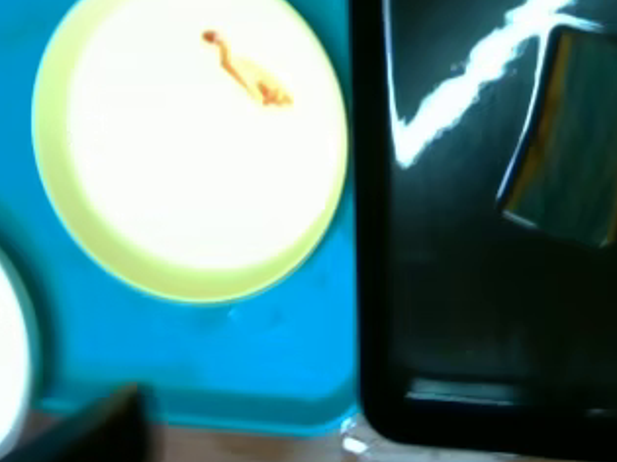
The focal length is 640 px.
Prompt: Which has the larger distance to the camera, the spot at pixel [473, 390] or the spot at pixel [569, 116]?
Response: the spot at pixel [473, 390]

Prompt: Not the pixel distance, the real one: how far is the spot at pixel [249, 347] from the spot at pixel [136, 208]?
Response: 4.2 inches

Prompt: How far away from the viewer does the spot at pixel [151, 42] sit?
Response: 14.5 inches

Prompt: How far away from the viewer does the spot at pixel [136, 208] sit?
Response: 15.6 inches

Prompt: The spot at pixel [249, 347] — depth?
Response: 15.6 inches

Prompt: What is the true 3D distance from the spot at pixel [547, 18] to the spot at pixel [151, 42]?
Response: 8.6 inches

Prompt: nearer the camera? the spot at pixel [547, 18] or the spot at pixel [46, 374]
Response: the spot at pixel [547, 18]

